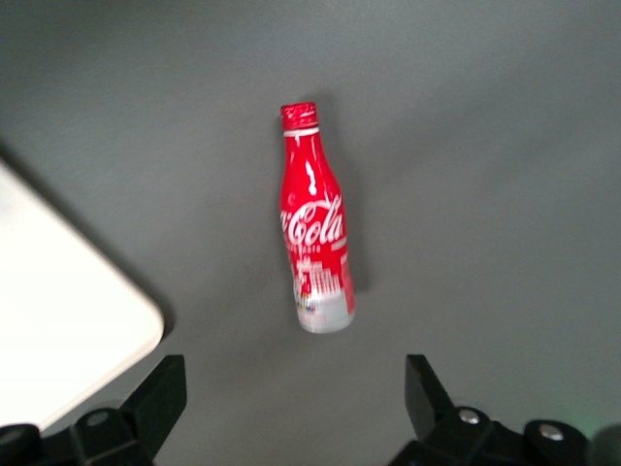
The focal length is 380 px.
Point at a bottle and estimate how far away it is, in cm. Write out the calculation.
Location: (311, 198)
Edges: (296, 103), (329, 331)
Size in the image = sqrt((329 - 296)^2 + (331 - 103)^2) = 230 px
Physical size: about 18.0 cm
Distance from the camera = focal length * physical size / size in the image = 380 * 18.0 / 230 = 29.7 cm
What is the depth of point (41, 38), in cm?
27.1
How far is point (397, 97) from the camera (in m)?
0.30
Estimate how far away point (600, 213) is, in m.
0.35
